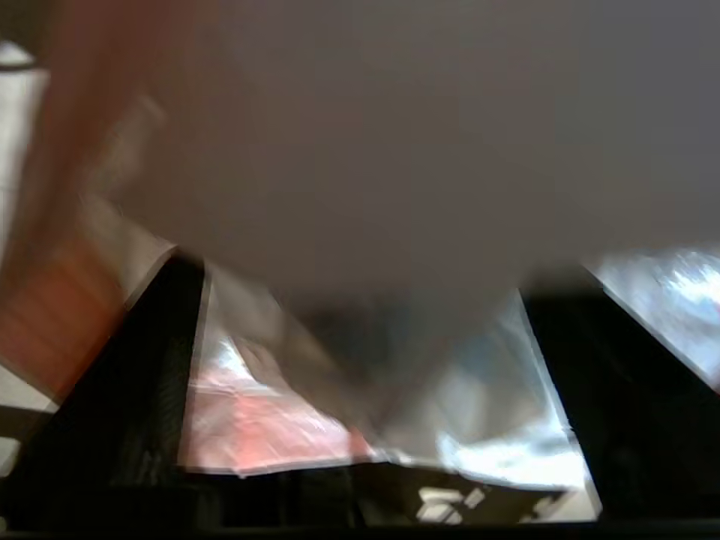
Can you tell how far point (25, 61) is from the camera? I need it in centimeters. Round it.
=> about 29 cm
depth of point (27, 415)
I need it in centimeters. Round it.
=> about 46 cm
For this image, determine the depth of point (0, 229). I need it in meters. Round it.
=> about 0.35 m
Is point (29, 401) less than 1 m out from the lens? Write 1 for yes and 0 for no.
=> 1
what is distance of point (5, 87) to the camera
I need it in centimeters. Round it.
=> about 30 cm
